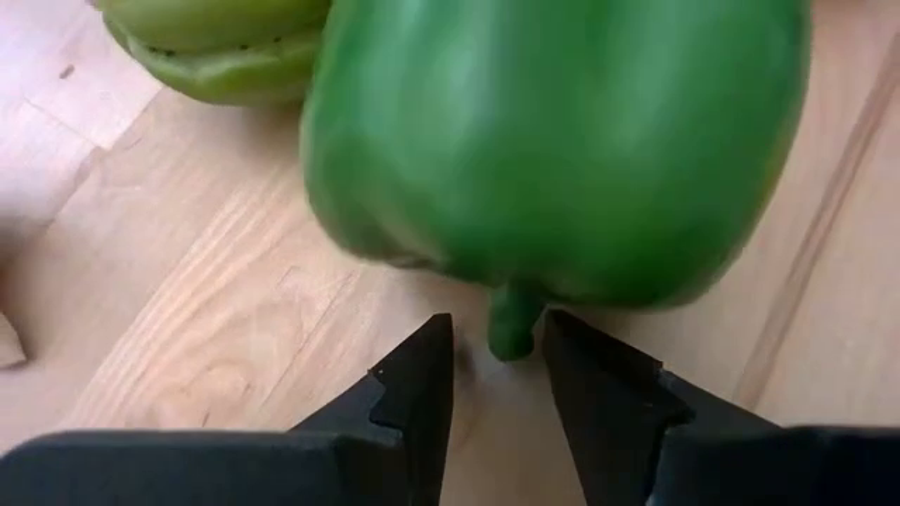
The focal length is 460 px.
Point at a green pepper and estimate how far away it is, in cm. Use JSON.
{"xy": [556, 146], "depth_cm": 5.1}
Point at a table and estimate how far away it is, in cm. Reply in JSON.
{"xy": [184, 301], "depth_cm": 12.4}
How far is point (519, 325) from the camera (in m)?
0.09
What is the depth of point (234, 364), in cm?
11.7
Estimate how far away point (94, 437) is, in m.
0.04
